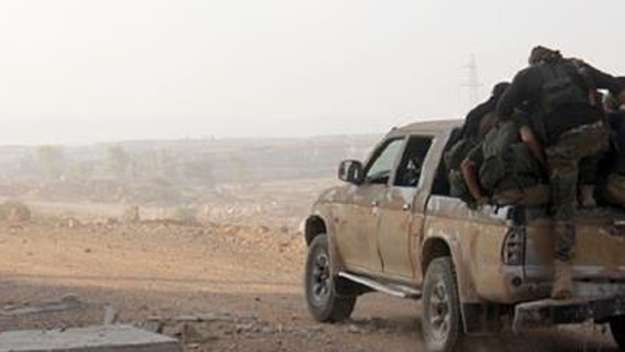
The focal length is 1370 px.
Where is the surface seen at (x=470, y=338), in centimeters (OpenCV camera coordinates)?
(127, 130, 1095)

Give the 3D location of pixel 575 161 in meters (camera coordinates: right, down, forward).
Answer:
(1.86, -0.10, 9.66)

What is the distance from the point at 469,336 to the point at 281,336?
1640 millimetres

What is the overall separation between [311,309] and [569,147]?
157 inches

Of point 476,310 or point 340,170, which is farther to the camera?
point 340,170

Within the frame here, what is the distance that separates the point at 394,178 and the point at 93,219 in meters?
19.4

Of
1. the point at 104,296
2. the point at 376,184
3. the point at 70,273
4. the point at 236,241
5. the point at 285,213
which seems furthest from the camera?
the point at 285,213

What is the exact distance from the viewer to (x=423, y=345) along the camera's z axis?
11256 mm

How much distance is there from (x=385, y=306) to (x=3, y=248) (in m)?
9.16

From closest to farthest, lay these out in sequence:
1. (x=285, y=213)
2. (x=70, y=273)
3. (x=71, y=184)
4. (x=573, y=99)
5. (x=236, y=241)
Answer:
(x=573, y=99) → (x=70, y=273) → (x=236, y=241) → (x=285, y=213) → (x=71, y=184)

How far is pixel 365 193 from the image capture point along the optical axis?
12084 mm

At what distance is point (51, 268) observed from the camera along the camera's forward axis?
58.9 ft

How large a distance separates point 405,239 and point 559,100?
2.03 meters

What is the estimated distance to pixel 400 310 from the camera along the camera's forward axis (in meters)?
13.6

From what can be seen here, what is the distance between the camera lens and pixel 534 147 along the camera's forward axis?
9755 millimetres

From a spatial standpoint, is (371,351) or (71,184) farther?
(71,184)

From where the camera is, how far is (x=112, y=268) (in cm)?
1788

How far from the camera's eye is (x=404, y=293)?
11243mm

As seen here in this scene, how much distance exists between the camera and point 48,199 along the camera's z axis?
56.7m

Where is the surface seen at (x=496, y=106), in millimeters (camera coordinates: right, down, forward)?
(1367, -514, 10090)

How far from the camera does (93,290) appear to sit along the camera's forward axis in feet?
50.1

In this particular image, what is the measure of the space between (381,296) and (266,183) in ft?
209

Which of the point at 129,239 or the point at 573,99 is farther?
the point at 129,239
